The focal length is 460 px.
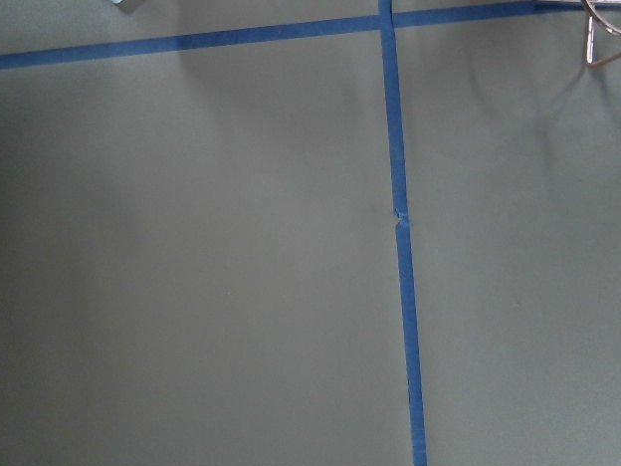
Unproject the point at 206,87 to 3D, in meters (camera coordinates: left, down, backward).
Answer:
(0.071, -0.100, -0.318)

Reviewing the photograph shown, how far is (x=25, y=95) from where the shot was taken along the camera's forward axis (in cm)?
32.1

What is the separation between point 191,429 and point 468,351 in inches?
8.20

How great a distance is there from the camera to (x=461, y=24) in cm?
31.1

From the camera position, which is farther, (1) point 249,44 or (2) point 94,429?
(2) point 94,429

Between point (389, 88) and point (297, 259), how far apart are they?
134mm

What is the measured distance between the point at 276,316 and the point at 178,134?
14.4cm

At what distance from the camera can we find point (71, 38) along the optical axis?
12.50 inches

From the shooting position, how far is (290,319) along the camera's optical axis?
0.330m

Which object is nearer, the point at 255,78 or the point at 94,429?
the point at 255,78

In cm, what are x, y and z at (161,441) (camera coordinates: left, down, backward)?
(10.9, 15.3, -34.0)

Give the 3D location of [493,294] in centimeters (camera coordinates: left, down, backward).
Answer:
(-12.8, 4.3, -32.6)

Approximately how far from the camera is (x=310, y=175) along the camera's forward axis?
32.2 centimetres

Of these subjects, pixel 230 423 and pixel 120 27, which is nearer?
pixel 120 27

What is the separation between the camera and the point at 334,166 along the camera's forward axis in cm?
32.1

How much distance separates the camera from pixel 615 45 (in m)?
0.309

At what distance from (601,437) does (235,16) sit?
15.53 inches

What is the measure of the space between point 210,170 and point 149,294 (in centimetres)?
9.9

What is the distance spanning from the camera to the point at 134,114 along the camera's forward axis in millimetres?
321

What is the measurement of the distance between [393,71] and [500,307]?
0.180 metres

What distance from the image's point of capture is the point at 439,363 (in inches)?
13.02
